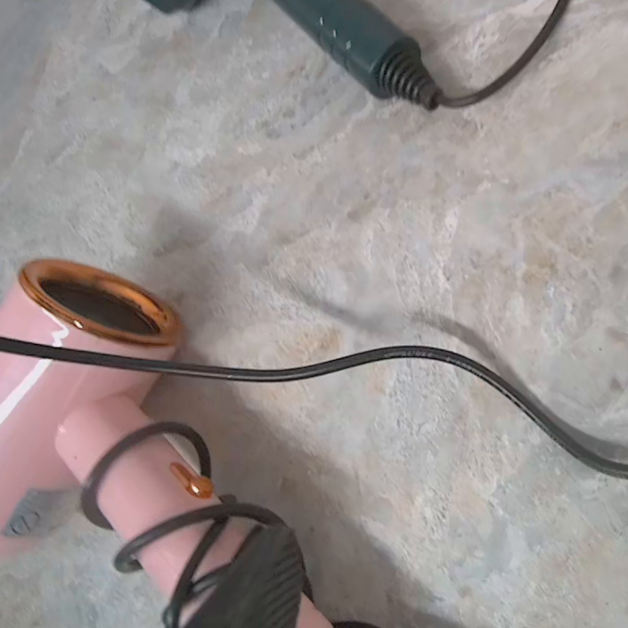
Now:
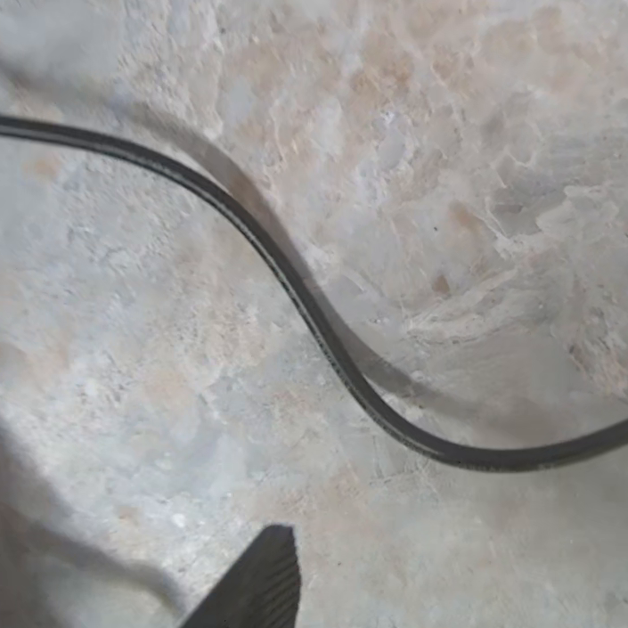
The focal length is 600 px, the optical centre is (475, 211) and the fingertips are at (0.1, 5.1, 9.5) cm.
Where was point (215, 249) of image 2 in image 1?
[475, 406]
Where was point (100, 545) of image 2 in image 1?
[454, 618]
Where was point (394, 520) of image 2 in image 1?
out of view
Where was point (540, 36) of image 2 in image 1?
[627, 206]
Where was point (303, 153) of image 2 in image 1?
[508, 331]
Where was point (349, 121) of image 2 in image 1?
[529, 302]
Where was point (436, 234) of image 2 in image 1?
[601, 353]
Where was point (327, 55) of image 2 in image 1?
[506, 269]
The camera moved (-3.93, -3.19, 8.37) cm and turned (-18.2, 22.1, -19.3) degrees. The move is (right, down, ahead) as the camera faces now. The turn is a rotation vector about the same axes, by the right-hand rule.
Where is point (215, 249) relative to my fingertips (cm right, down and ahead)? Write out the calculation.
In image 1: (475, 406)
Lens distortion: small, but non-square pixels can throw off triangulation
Estimated depth ≈ 15.6 cm
Right of the camera = (x - centre x) * depth / focal length = (215 - 475) * 15.6 / 600 = -6.8 cm
Down from the camera = (y - centre y) * depth / focal length = (249 - 211) * 15.6 / 600 = 1.0 cm
From the fingertips = (right, down, depth) - fingertips = (-6.8, 1.0, 15.6) - (0.1, 5.1, 9.5) = (-6.9, -4.1, 6.1) cm
Would closing now pinch that exact spot? no
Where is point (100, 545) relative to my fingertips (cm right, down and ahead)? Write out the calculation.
In image 1: (454, 618)
Lens distortion: small
With the camera's turn undone = (454, 618) rotated by (18.2, -22.1, 19.3) degrees = (125, 350)
Parallax in y = 350 - 545 = -195 px
Pixels from centre = 350 - 211 = 139 px
Depth = (focal length * move down - pixels from centre * move ahead) / parallax = (600 * (-3.19) - 139 * 8.37) / (-195) = (-1914 - 1163.43) / (-195) = -3077.43 / (-195) = 15.8 cm
Right of the camera ≈ -9.9 cm
Down from the camera ≈ 8.2 cm
From the fingertips = (right, down, depth) - fingertips = (-9.9, 8.2, 15.8) - (0.1, 5.1, 9.5) = (-10.0, 3.1, 6.3) cm
Would closing now pinch that exact spot? no
